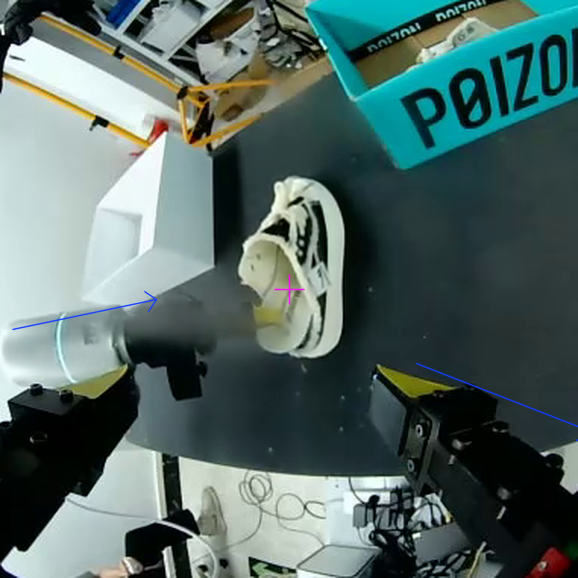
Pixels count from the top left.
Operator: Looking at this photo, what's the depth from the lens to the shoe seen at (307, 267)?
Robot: It's roughly 0.38m from the lens.
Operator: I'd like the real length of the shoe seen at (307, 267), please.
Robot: 0.24m, roughly.
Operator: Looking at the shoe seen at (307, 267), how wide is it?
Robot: About 0.14m.
